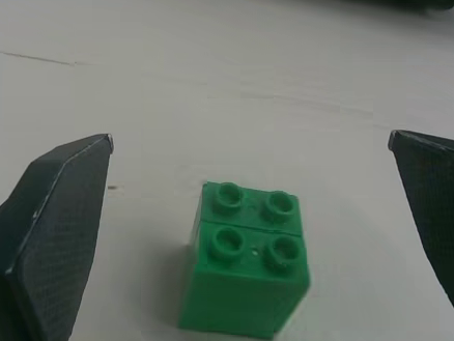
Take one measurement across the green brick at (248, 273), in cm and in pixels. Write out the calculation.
Actual span ≈ 4.4 cm
Edges: (238, 334), (262, 191)
Span in pixels = √((262 − 238)² + (334 − 191)²) = 145 px
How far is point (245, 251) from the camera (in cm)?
10.9
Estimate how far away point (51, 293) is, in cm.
6.5
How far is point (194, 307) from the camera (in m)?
0.12
